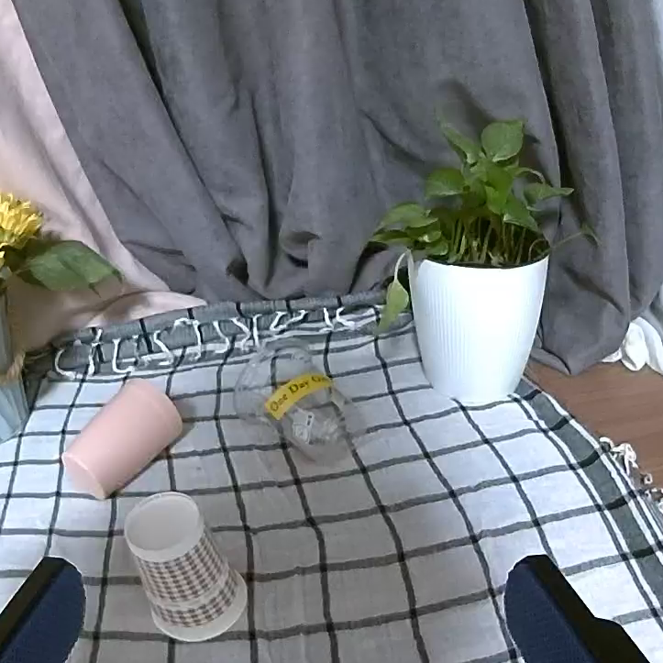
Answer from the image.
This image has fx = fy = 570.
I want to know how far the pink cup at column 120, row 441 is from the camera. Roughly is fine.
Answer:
Somewhere near 51 centimeters.
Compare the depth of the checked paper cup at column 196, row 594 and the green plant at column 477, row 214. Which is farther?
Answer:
That's the green plant.
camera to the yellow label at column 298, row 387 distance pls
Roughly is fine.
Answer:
About 51 centimeters.
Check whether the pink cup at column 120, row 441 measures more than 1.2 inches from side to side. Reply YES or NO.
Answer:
YES
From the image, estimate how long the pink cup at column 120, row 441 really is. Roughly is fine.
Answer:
Looks like 12 centimeters.
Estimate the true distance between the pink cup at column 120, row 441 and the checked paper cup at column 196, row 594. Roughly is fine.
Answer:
Roughly 20 centimeters.
